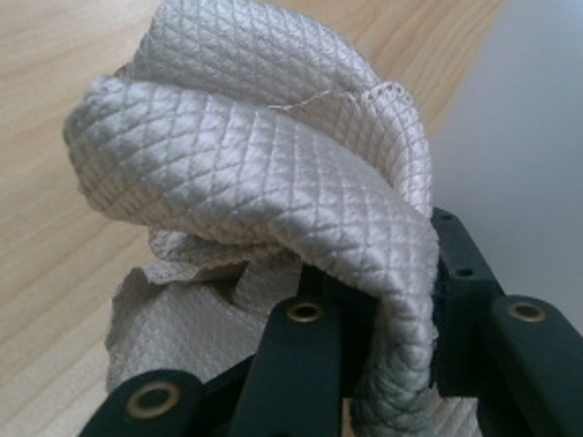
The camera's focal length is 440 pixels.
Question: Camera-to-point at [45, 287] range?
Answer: around 15.0 cm

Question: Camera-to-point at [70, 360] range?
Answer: around 14.0 cm

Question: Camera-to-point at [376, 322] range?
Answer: around 7.3 cm

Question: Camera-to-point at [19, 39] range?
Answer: around 20.2 cm

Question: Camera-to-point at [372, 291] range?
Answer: around 6.8 cm

